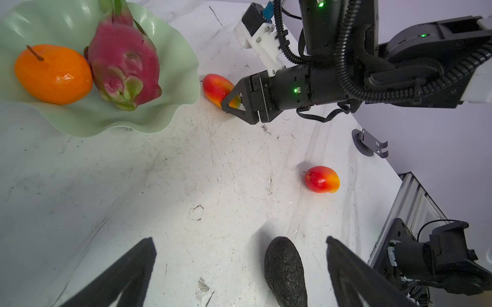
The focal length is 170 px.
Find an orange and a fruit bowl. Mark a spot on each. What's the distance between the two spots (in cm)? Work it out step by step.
Orange: at (55, 78), depth ≈ 18.1 cm
Fruit bowl: at (60, 22), depth ≈ 23.6 cm
Gap in the image plane ≈ 10.7 cm
Depth gap = 23.6 − 18.1 = 5.5 cm
Distance = √(gap in the image plane² + depth gap²) = √(10.7² + 5.5²) = 12.0 cm
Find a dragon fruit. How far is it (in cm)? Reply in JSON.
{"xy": [120, 53], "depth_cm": 20.6}
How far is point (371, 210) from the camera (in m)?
0.414
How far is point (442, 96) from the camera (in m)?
0.157
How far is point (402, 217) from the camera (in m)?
0.452
